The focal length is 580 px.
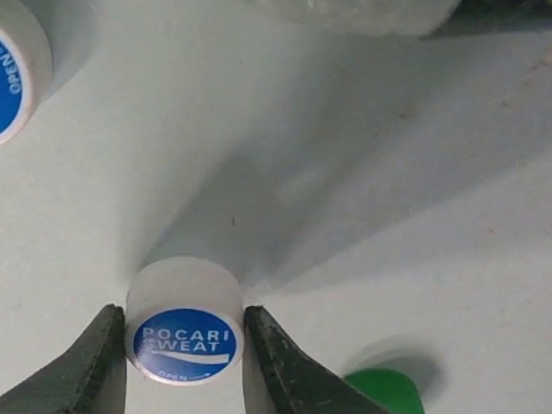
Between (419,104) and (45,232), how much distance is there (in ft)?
0.301

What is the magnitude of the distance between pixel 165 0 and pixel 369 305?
0.095m

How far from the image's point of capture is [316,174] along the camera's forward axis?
14.0 centimetres

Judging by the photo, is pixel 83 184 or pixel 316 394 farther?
pixel 83 184

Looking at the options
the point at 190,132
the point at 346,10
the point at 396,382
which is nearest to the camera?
the point at 346,10

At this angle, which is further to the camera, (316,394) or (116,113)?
(116,113)

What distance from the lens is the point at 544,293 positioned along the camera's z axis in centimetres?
16.9

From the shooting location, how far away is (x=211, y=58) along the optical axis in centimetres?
12.2

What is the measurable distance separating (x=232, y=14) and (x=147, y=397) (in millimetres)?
114

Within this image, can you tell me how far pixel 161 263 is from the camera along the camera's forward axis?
14.0 cm

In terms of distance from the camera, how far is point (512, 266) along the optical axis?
16.2cm

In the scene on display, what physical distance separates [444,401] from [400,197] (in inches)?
3.14

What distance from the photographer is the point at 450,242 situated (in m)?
0.155

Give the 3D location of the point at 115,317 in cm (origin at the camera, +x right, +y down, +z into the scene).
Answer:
(-3.7, 2.5, 12.8)

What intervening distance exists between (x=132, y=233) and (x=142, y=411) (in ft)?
0.222

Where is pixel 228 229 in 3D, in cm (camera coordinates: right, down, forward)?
(-1.2, 0.6, 14.4)

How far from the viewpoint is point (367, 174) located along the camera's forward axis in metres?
0.141

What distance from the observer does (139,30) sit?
4.58 inches

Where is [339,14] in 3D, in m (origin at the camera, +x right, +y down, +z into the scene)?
(0.008, -0.025, 0.080)

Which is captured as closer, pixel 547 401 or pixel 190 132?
pixel 190 132

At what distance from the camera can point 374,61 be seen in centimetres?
12.8

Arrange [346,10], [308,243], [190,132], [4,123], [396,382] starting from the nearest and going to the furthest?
[346,10] → [4,123] → [190,132] → [308,243] → [396,382]
